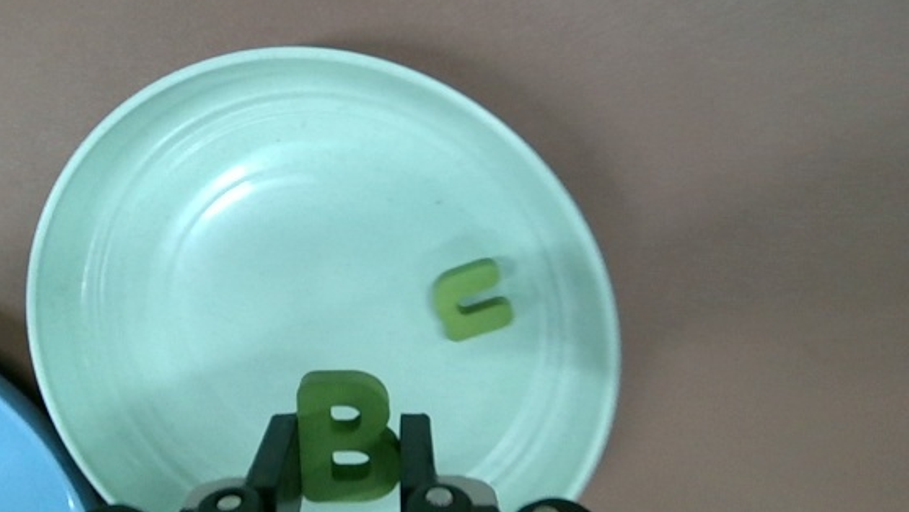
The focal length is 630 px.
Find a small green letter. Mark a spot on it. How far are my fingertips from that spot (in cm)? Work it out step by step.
Where the fingertips would meet: at (349, 446), depth ≈ 16.4 cm
Small green letter: at (349, 450), depth ≈ 15.1 cm
Forward = object depth - fingertip depth = 15.1 - 16.4 = -1.3 cm
Right of the fingertips ≈ 0.1 cm
Down from the fingertips ≈ -0.3 cm
Total distance = √(forward² + right² + down²) = √((-1.3)² + 0.1² + (-0.3)²) = 1.3 cm
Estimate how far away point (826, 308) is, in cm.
21.0
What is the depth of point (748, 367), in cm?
21.8
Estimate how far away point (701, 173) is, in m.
0.206
